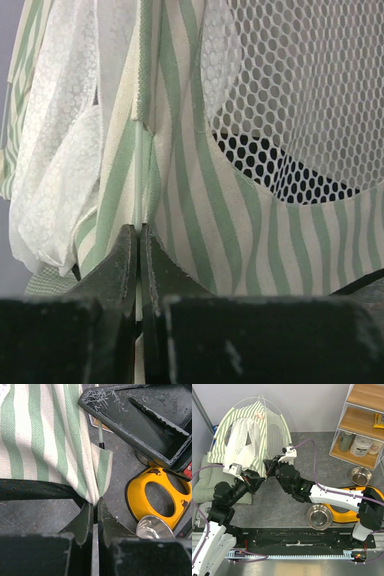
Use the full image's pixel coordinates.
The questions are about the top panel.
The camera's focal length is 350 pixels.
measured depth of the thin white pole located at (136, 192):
5.9 in
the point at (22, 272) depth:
23.0 in
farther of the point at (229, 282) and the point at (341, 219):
the point at (341, 219)
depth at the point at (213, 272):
8.0 in
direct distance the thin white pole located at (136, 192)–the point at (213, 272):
3.1 in
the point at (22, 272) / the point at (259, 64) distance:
21.6 in
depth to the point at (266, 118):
8.8 in
